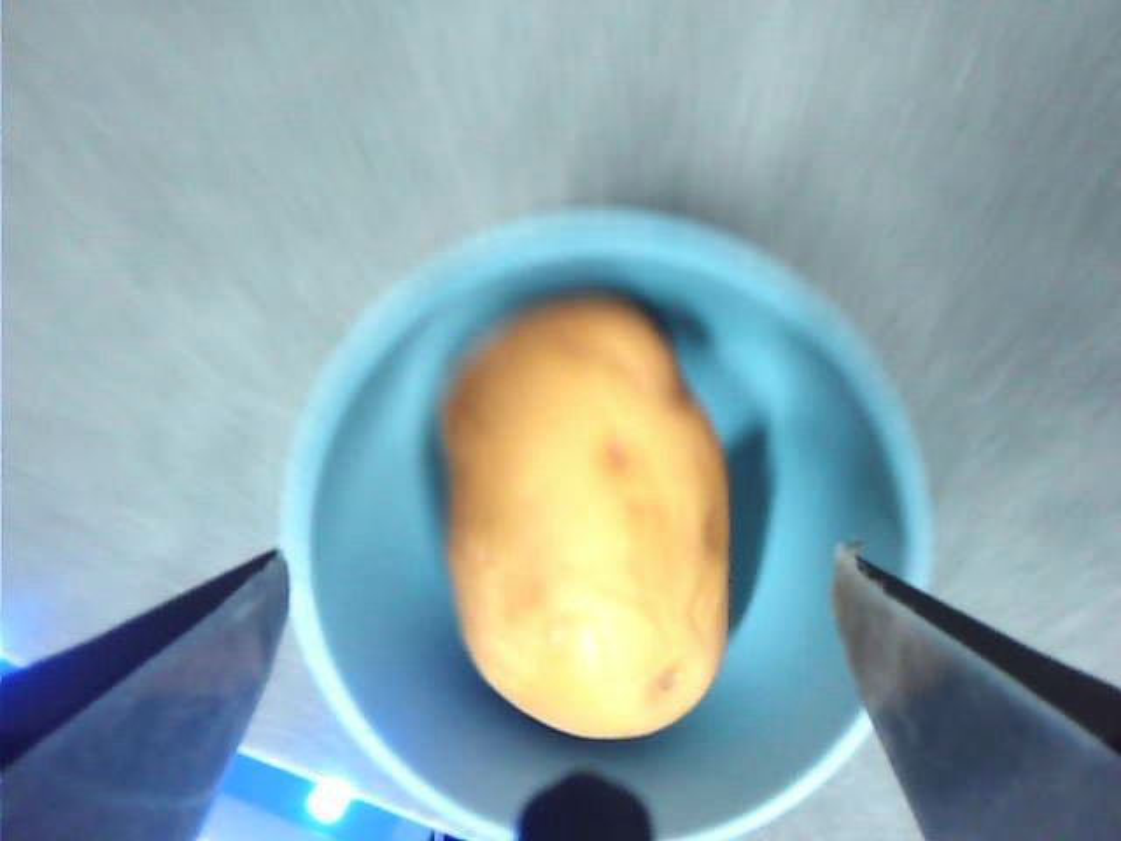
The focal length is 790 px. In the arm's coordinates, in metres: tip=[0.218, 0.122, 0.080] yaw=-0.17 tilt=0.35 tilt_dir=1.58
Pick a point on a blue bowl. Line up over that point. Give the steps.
Blue bowl: at (359, 456)
Spot straight below the gripper: (577, 558)
Error right in the image: about -0.049 m
Error up in the image: about 0.016 m
Image right, in the arm's axes = (cos(yaw), sin(yaw)) = (cos(-0.17), sin(-0.17)) = (0.986, -0.169)
Image up, in the arm's axes = (-sin(yaw), cos(yaw)) = (0.169, 0.986)
Move = error right * image right + error up * image up = -0.049 * (0.986, -0.169) + 0.016 * (0.169, 0.986) = (-0.046, 0.024) m
New position = tip + move = (0.218, 0.122) + (-0.046, 0.024) = (0.172, 0.146) m
Length of the move = sqrt((-0.046)^2 + 0.024^2) = 0.052 m
Lined up to begin with (within 0.02 m)? 0.052 >= 0.02, so no
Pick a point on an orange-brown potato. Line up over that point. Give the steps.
Orange-brown potato: at (589, 510)
Spot straight below the gripper: (577, 558)
Error right in the image: about 0.002 m
Error up in the image: about 0.008 m
Image right, in the arm's axes = (cos(yaw), sin(yaw)) = (cos(-0.17), sin(-0.17)) = (0.986, -0.169)
Image up, in the arm's axes = (-sin(yaw), cos(yaw)) = (0.169, 0.986)
Move = error right * image right + error up * image up = 0.002 * (0.986, -0.169) + 0.008 * (0.169, 0.986) = (0.003, 0.008) m
New position = tip + move = (0.218, 0.122) + (0.003, 0.008) = (0.221, 0.130) m
Length of the move = sqrt(0.003^2 + 0.008^2) = 0.009 m
Lined up to begin with (within 0.02 m)? 0.009 < 0.02, so yes
